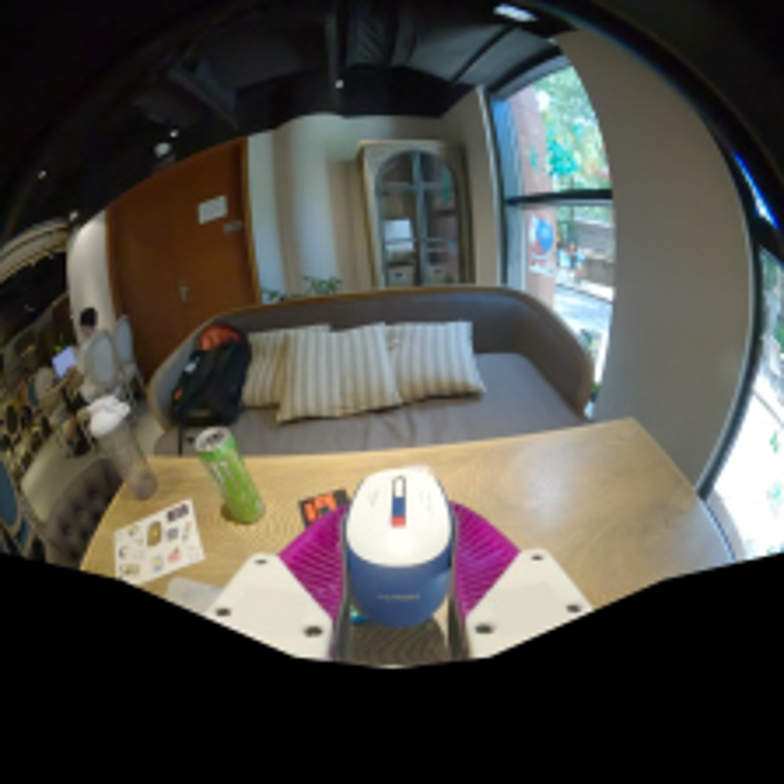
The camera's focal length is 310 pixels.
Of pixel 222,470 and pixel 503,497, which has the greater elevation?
pixel 222,470
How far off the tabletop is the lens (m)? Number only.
0.365
